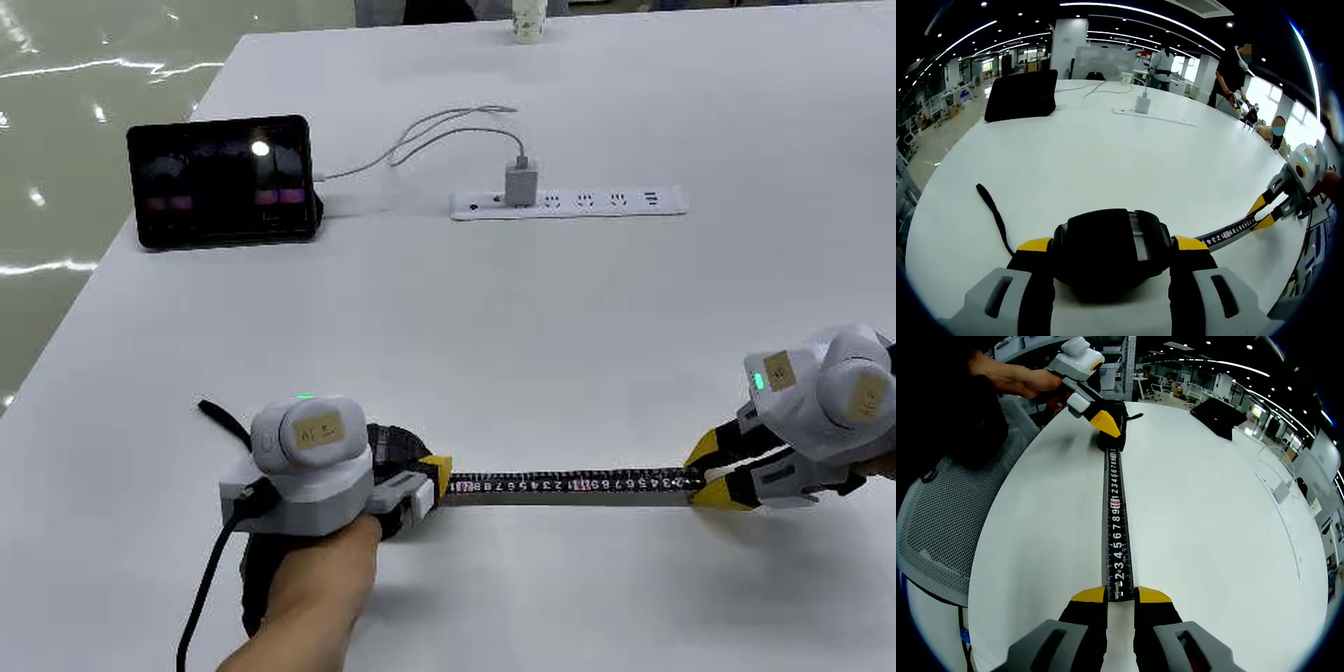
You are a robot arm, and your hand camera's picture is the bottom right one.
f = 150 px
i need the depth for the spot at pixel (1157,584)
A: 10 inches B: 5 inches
B
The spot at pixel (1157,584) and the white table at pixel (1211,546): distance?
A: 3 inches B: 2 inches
A
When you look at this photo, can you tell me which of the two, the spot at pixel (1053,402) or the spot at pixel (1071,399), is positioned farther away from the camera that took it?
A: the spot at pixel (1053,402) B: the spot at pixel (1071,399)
A
